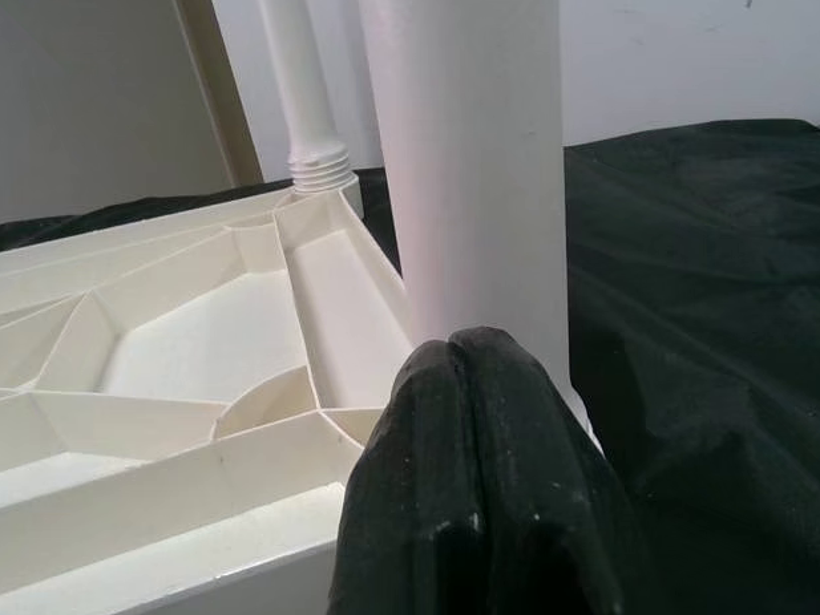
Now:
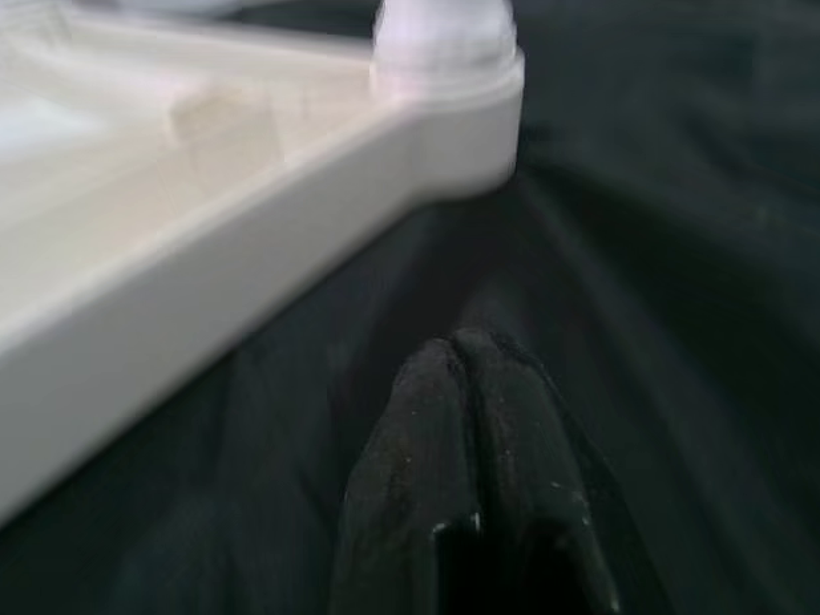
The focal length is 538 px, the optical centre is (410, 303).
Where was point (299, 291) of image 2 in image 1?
hidden
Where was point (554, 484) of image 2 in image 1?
on the gripper
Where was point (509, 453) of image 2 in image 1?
on the gripper
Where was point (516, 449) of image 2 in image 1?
on the gripper
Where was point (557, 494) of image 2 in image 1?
on the gripper
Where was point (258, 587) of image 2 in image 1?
out of view
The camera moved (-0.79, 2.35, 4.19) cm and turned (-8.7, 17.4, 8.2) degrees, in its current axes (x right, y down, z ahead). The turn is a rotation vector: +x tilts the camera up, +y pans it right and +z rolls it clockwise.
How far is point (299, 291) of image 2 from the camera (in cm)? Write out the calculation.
Same point in image 1: hidden, so can't triangulate
Depth by eye ~ 17.1 cm
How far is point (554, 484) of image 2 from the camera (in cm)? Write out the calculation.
Same point in image 1: it moves with the camera, so can't triangulate
Depth by eye ~ 5.9 cm
